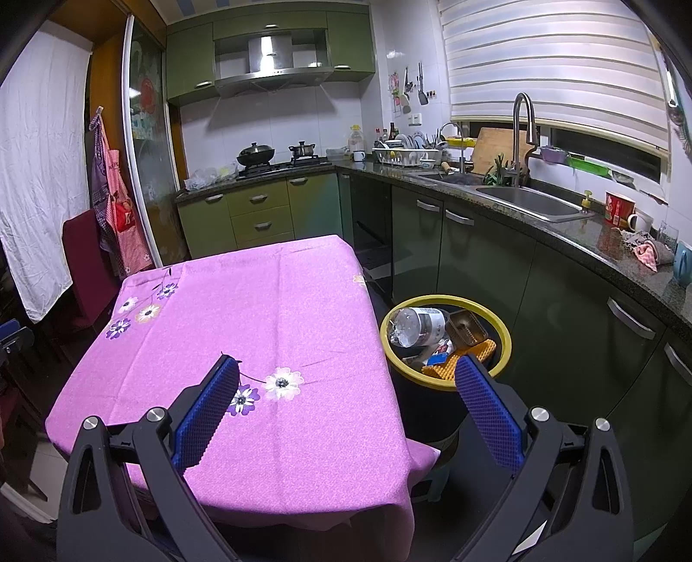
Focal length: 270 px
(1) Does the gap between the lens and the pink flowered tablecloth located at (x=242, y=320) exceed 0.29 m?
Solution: Yes.
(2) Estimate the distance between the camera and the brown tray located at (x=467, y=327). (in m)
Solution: 0.42 m.
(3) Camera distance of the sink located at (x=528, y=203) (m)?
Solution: 0.80 m.
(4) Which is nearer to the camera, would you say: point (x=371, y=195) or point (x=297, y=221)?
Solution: Point (x=371, y=195).
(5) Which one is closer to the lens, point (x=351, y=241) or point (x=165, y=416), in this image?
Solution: Point (x=165, y=416).
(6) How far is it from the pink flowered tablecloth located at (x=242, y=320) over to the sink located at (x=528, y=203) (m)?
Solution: 1.02 m.
